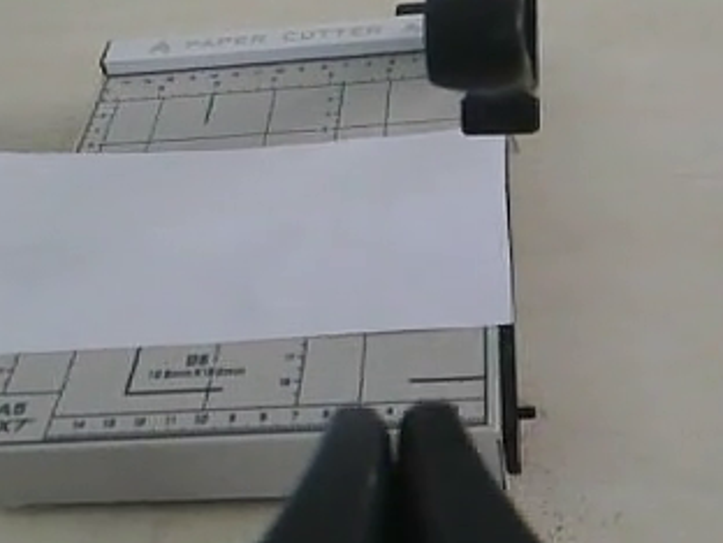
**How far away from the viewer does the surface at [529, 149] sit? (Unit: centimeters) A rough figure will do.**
49

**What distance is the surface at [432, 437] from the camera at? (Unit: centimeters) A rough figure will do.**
11

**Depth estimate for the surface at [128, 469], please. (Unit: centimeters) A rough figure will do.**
38

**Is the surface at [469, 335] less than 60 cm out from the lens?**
yes

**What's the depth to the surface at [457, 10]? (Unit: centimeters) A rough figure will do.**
20

